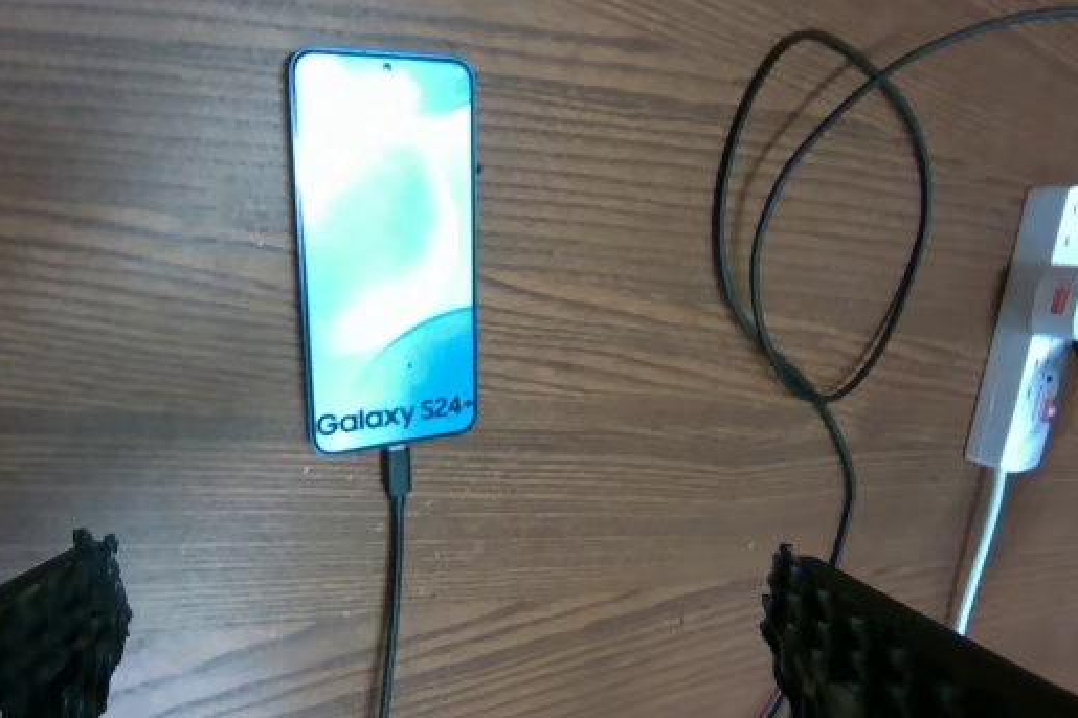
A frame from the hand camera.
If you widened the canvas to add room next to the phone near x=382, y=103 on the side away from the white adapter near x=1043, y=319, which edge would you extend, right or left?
Left.

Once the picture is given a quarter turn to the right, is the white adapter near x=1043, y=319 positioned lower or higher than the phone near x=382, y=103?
Lower.

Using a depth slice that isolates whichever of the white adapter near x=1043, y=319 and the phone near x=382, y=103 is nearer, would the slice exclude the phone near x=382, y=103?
No.

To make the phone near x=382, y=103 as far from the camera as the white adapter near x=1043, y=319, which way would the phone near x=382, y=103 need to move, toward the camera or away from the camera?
Away from the camera.

